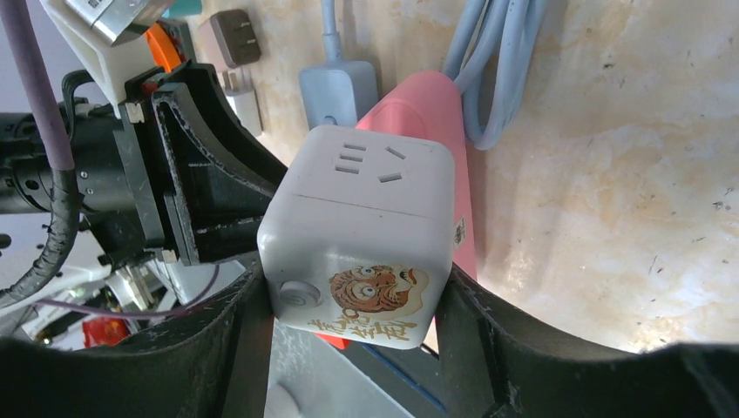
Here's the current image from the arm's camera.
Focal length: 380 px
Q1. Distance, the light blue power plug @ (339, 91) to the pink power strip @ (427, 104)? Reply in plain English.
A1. That's roughly 3 in.

